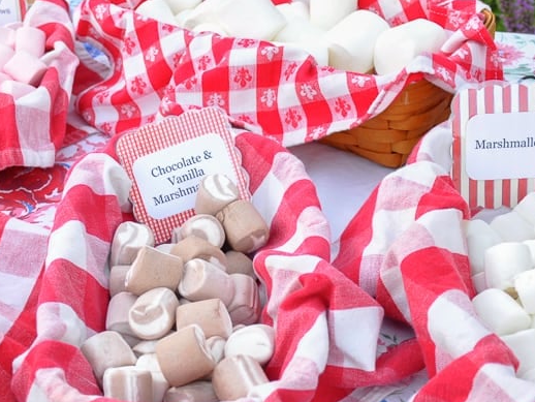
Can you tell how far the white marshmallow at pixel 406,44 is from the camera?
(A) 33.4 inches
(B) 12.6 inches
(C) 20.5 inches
(A) 33.4 inches
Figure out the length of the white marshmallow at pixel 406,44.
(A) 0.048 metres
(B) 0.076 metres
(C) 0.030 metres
(A) 0.048 metres
